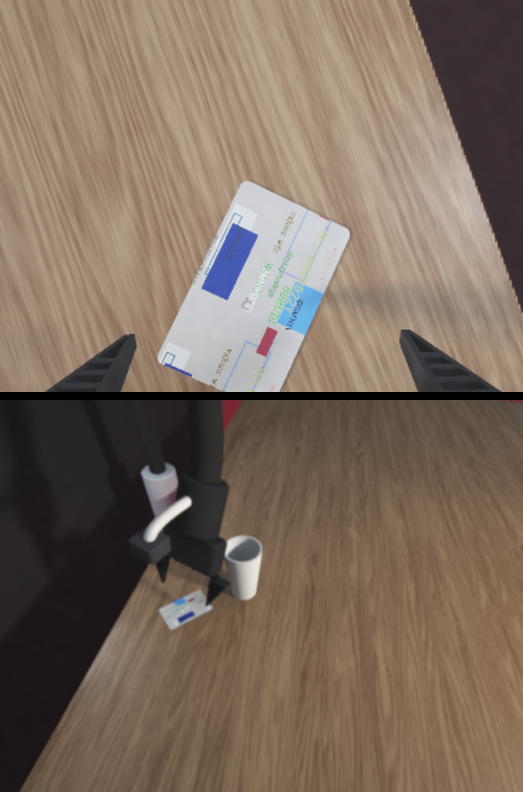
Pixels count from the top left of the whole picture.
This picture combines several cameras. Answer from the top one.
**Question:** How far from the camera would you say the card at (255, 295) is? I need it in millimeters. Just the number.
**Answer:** 173

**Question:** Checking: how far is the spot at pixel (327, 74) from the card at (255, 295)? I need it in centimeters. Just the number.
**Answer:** 10.5

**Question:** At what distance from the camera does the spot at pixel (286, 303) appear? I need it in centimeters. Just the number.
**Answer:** 17.3

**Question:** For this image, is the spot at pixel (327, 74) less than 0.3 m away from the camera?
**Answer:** Yes

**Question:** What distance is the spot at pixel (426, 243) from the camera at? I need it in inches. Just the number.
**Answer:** 7.1

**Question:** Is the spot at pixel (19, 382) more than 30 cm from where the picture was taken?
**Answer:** No

